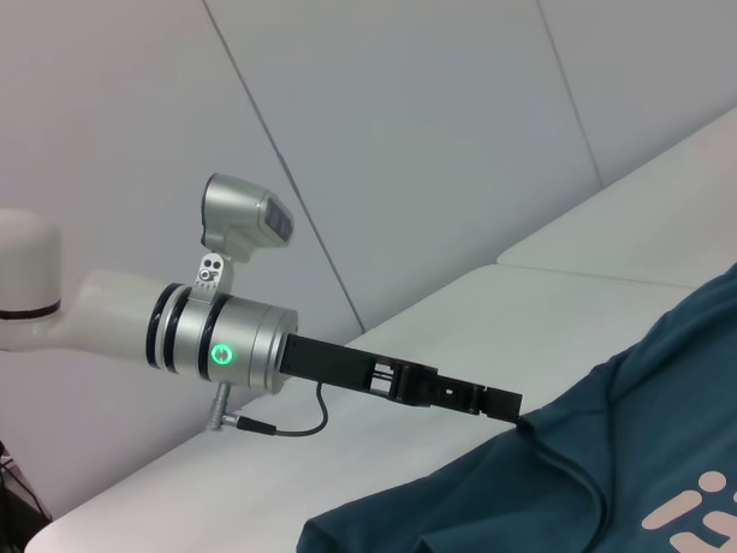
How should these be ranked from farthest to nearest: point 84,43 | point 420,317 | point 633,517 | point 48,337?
point 420,317 > point 84,43 > point 48,337 > point 633,517

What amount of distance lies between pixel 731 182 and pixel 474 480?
0.501 m

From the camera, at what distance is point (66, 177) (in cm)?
72.2

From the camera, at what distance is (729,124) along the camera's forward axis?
96.8cm

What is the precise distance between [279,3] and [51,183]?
11.70 inches

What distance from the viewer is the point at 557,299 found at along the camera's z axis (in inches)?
27.43

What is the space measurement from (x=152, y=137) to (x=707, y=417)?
1.875 feet

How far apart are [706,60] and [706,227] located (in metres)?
0.428

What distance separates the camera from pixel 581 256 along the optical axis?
0.771 meters

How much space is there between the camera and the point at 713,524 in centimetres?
35.9

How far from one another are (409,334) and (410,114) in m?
0.262

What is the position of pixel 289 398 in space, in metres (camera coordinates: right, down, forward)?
(-0.084, 0.129, 0.774)

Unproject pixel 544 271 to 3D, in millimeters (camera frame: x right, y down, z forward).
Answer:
(189, -6, 783)

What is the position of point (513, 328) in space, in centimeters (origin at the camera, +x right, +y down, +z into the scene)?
(13.6, 4.9, 67.8)

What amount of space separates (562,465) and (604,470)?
2.7 centimetres

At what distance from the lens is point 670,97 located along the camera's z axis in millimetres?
994

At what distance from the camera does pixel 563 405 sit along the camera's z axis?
1.606ft

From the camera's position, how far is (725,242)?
0.646 meters

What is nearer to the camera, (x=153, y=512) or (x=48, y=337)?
(x=48, y=337)

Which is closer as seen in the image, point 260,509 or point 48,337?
point 48,337

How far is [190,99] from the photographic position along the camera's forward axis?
29.77 inches

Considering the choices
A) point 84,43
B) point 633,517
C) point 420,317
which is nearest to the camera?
point 633,517

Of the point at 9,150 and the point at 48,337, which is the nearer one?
the point at 48,337
